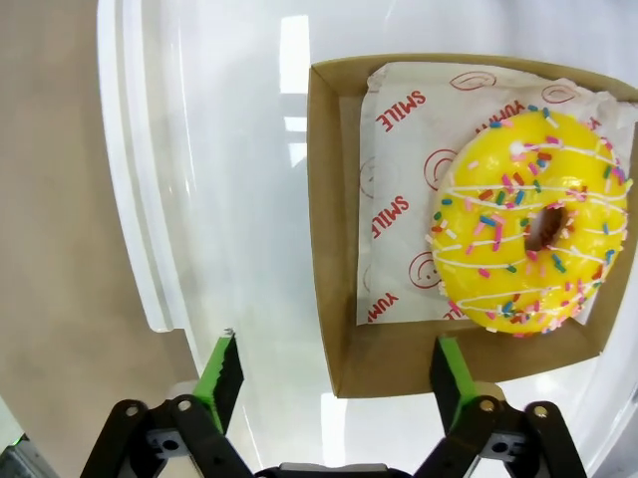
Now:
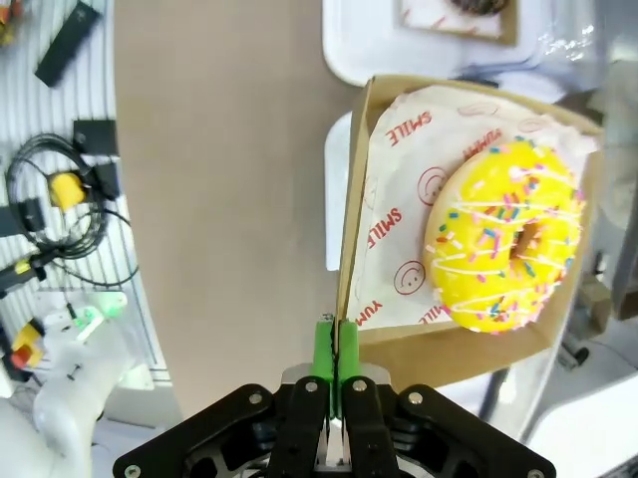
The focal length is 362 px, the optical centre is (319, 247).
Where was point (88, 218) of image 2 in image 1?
out of view
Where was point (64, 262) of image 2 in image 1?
out of view
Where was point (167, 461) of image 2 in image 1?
on the gripper
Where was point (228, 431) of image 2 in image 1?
on the gripper
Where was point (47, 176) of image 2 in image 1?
out of view
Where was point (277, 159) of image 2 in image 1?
[51, 81]
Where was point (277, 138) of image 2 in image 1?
[51, 39]
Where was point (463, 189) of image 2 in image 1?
moved
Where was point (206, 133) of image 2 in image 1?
out of view
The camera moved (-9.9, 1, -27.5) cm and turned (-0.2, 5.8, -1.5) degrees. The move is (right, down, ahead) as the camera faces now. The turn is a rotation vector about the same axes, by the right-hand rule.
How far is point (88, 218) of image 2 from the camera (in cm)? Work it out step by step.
Match in image 1: out of view, so can't triangulate
Depth ≈ 53.3 cm
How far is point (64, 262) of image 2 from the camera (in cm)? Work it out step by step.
Match in image 1: out of view, so can't triangulate
Depth ≈ 55.9 cm
